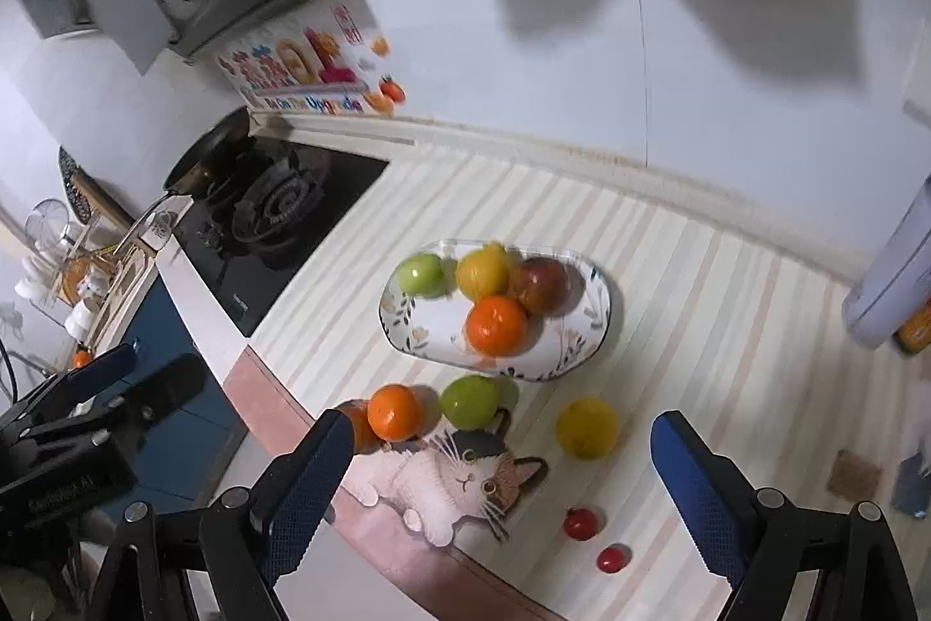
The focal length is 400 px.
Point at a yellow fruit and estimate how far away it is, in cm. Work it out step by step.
Position in the image: (588, 428)
Edges: (554, 429), (619, 429)
Apparent size = 619 - 554 = 65 px
True size ≈ 5.8 cm
Depth = focal length · true size / apparent size = 400 · 5.8 / 65 = 35.7 cm
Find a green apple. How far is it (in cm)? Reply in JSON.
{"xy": [422, 274], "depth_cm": 45.4}
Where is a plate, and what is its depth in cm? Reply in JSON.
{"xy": [584, 347], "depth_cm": 40.1}
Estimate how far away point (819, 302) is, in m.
0.364
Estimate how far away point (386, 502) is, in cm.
38.6
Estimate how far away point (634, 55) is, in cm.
33.4
